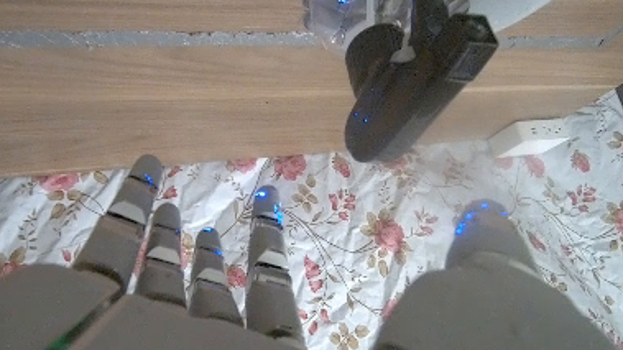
Prompt: Please report the distance between the lens and the spot at pixel (168, 198). Say it as you would aloud.
Response: Five hundred sixty-six millimetres

Prompt: For the spot at pixel (15, 225) and the spot at pixel (50, 5), whose distance to the camera is larger?
Response: The spot at pixel (15, 225)

Prompt: Give an estimate of the distance between the spot at pixel (462, 186) and the spot at pixel (50, 5). Say it as you would aloud.
Response: Seven hundred millimetres

Prompt: Give the depth of the spot at pixel (367, 211) relative to the camera. Say it as you would aloud.
Response: Six hundred fifty-eight millimetres

Prompt: Report the point-to-point distance between the spot at pixel (367, 211) and the spot at pixel (168, 198). Say it as you would aloud.
Response: Three hundred thirty-eight millimetres

Prompt: The spot at pixel (535, 102) or the spot at pixel (53, 124): which one is nearer the camera?
Response: The spot at pixel (53, 124)

Prompt: What distance is the spot at pixel (462, 186) from the camera at? Say it as you would aloud.
Response: Seven hundred sixty-one millimetres

